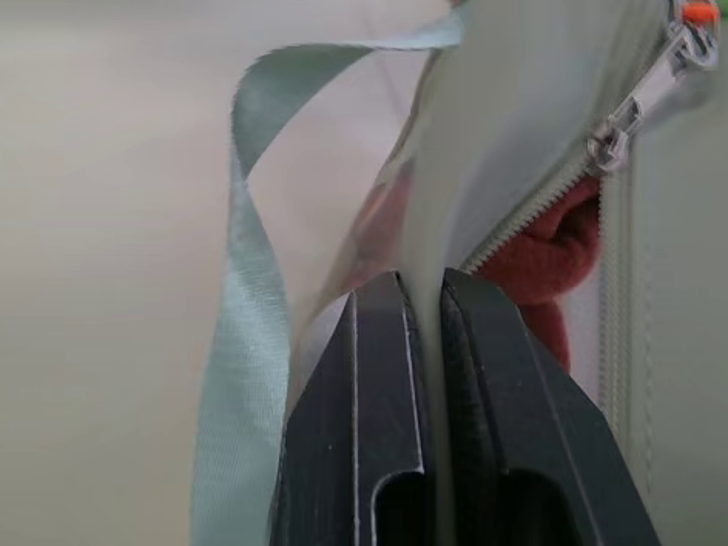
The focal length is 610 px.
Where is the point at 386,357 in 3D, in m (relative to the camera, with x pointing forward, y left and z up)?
(0.068, -0.002, -0.009)

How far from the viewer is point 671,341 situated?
95mm

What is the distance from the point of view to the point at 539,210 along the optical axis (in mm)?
100

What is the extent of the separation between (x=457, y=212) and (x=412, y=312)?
0.72 inches

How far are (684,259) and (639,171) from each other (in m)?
0.018

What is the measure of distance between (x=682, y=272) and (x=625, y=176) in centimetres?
1.9

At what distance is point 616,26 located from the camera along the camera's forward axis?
11.4 cm

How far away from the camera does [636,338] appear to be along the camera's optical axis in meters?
0.097

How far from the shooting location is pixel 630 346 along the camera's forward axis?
96mm

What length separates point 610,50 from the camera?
0.112 meters

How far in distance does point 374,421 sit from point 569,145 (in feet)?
0.218

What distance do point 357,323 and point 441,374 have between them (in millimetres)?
12

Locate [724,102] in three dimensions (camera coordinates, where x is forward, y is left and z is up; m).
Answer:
(0.117, -0.070, 0.033)

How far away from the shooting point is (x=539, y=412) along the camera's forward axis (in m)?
0.062

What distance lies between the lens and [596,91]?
0.109 metres

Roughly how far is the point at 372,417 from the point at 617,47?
0.293 feet

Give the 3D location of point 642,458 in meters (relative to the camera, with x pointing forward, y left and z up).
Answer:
(0.086, -0.039, -0.026)

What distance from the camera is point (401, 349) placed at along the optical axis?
0.228 ft
